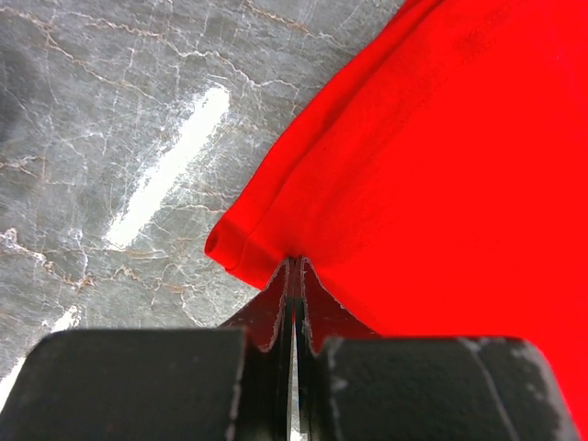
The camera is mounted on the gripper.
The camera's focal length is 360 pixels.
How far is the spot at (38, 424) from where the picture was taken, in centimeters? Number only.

2.9

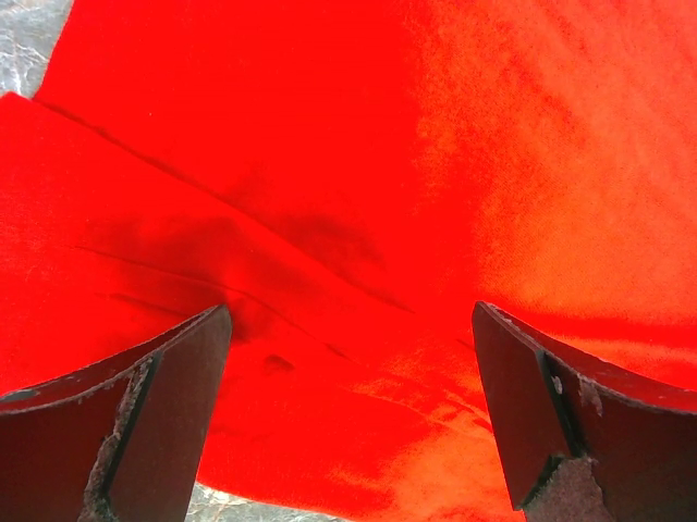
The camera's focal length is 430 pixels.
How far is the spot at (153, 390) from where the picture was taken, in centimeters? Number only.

9.2

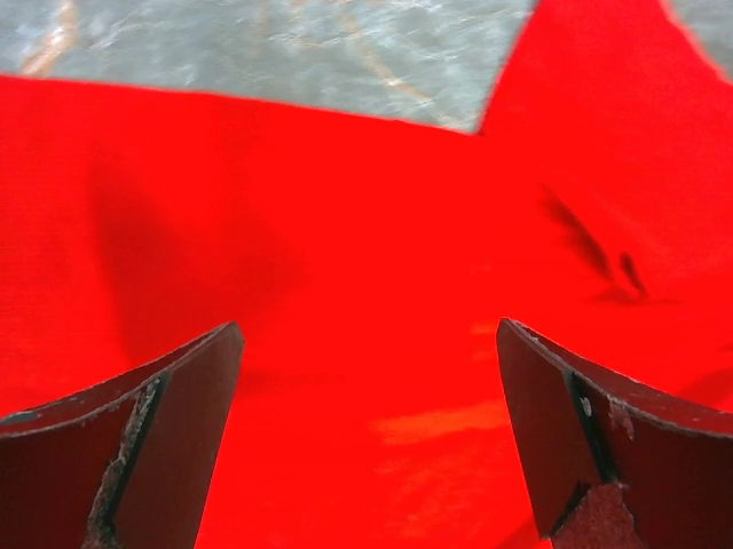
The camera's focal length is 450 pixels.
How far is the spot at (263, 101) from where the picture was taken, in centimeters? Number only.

17.8

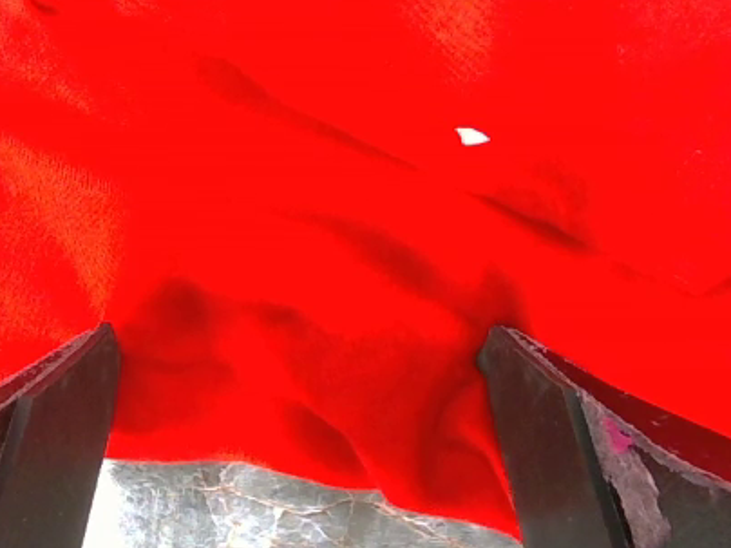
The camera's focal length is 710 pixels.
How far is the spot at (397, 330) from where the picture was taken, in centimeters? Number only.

14.3

